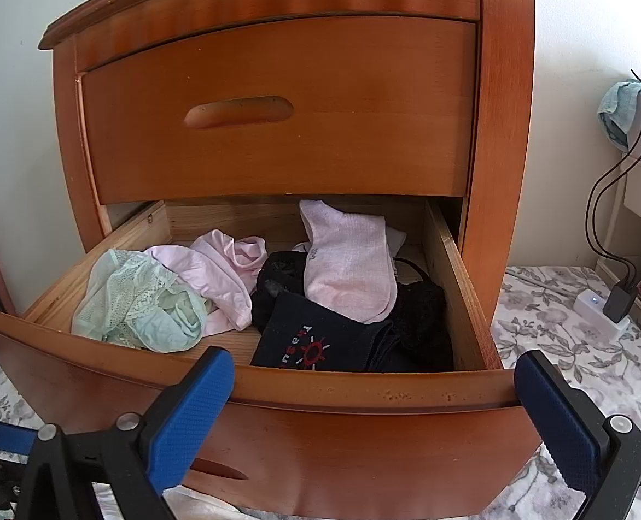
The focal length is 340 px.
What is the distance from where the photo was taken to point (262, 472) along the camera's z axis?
5.56 inches

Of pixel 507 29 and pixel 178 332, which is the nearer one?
pixel 507 29

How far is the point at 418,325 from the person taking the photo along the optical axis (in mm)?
242

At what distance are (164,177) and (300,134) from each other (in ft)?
0.467

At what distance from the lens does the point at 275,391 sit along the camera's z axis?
0.111m

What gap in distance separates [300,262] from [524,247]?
555mm

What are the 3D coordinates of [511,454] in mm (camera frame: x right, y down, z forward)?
(80, 88, 112)

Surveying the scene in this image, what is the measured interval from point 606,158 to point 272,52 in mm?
702

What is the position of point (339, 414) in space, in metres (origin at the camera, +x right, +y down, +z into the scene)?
(0.005, 0.051, 0.103)

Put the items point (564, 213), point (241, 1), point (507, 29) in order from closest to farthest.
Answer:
1. point (507, 29)
2. point (241, 1)
3. point (564, 213)

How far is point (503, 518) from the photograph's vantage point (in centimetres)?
23.0

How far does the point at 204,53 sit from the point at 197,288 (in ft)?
0.695

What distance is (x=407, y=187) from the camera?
0.265 meters

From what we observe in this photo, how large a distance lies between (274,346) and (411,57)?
0.783ft

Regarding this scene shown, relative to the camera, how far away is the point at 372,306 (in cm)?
26.9

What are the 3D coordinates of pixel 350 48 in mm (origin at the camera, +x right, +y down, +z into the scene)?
(17, -159, 216)

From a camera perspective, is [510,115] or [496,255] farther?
[496,255]

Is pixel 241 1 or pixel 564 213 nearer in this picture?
pixel 241 1

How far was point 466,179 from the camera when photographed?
0.253 metres

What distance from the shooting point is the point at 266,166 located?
27.6 cm

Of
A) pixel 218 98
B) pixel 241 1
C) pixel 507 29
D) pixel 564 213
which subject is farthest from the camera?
pixel 564 213

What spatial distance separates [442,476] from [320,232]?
258mm

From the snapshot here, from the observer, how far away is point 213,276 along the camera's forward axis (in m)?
0.320
